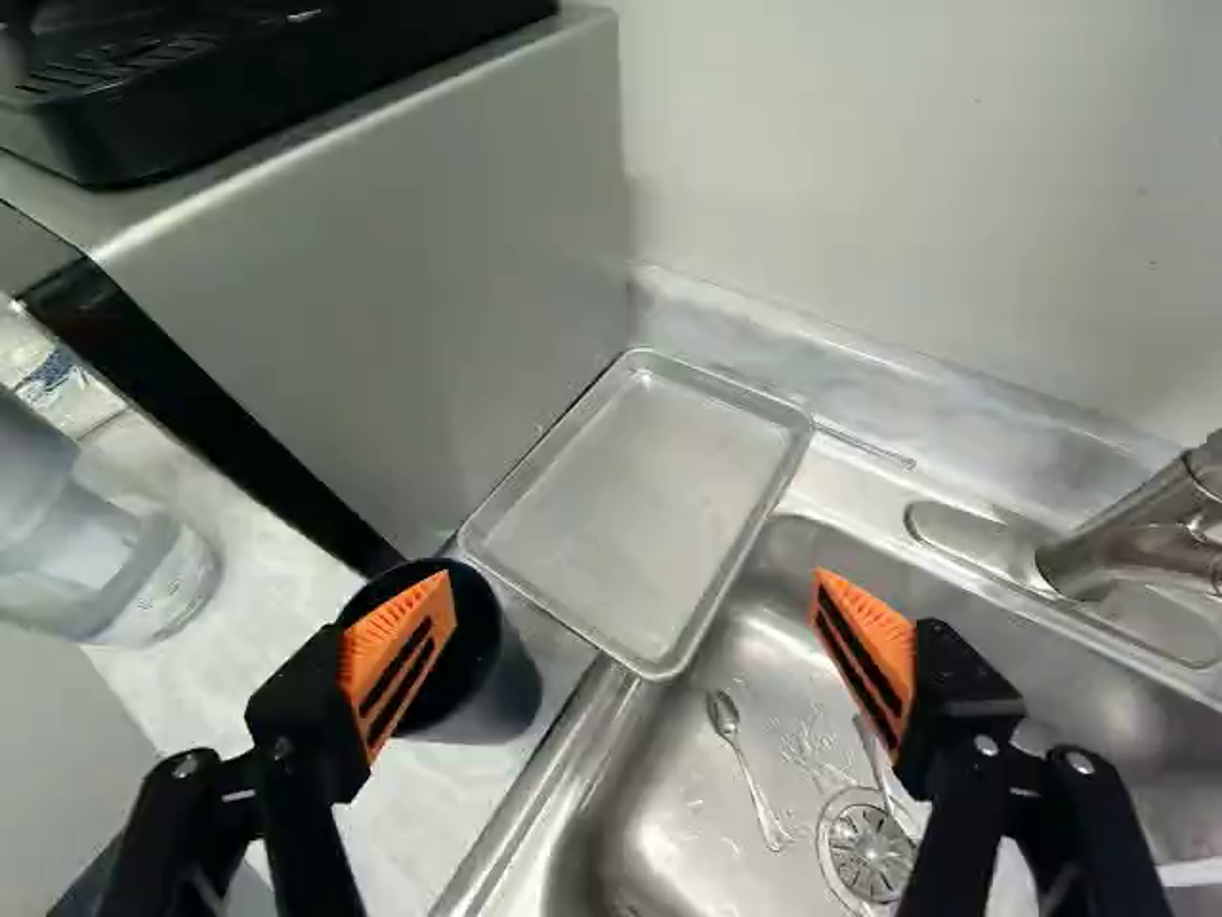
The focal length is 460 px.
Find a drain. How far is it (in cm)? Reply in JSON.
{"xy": [867, 851], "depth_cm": 47.0}
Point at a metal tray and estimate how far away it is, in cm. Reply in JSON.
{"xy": [621, 526], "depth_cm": 44.0}
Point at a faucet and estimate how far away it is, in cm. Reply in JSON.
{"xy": [1148, 539], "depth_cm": 30.1}
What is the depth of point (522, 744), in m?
0.350
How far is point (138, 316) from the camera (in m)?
0.170
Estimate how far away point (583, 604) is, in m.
0.395
